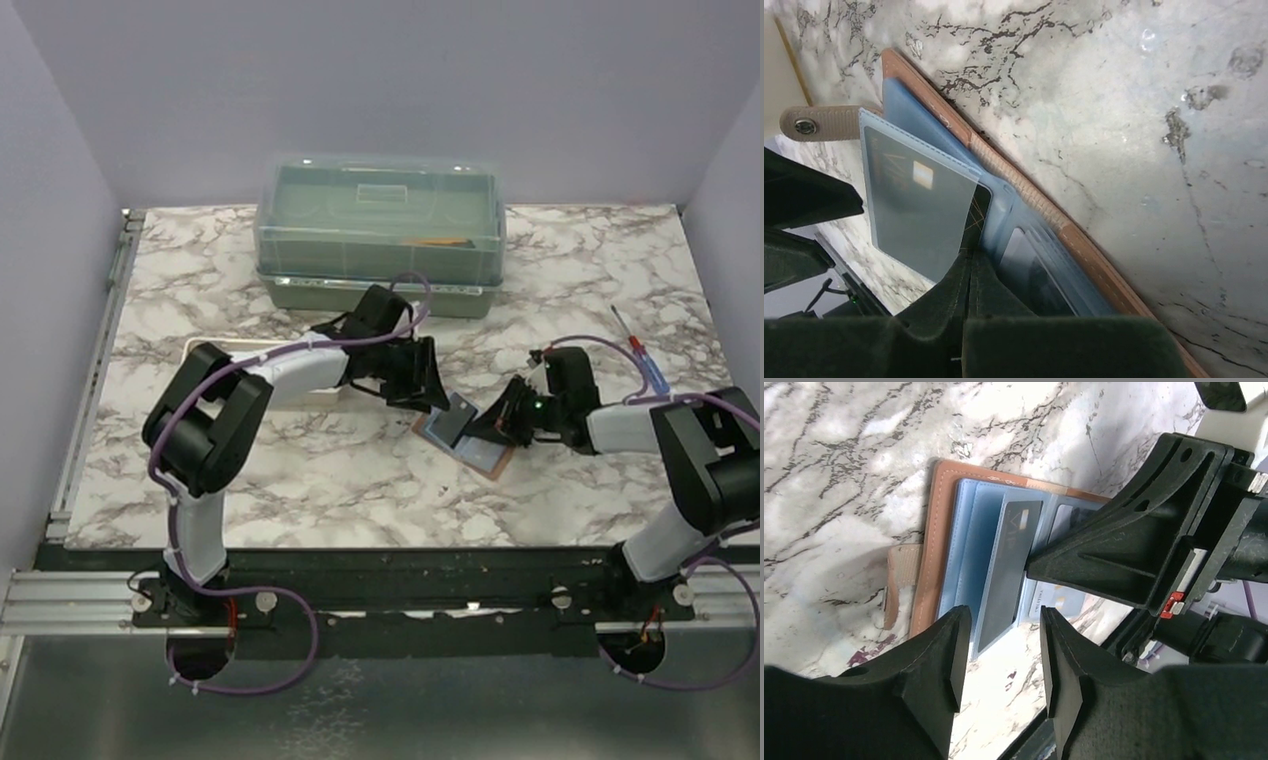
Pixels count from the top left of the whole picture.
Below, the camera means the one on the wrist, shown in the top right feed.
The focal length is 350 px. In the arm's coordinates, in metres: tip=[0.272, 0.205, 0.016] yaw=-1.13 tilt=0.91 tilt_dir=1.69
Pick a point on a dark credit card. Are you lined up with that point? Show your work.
Dark credit card: pixel (986, 207)
Where the gripper would land if lowered straight down: (986, 252)
Gap right in the image ~ 0.011 m
Gap up in the image ~ 0.033 m
Image right, in the arm's axes = (cos(yaw), sin(yaw)) = (cos(-1.13), sin(-1.13)) = (0.427, -0.904)
Image up, in the arm's axes = (-sin(yaw), cos(yaw)) = (0.904, 0.427)
Move = gap right * image right + gap up * image up = 0.011 * (0.427, -0.904) + 0.033 * (0.904, 0.427) = (0.035, 0.004) m
Target = tip + move = (0.272, 0.205) + (0.035, 0.004) = (0.307, 0.209) m
Distance to move = sqrt(0.035**2 + 0.004**2) = 0.035 m
Lined up (within 0.02 m)? 0.035 >= 0.02, so no
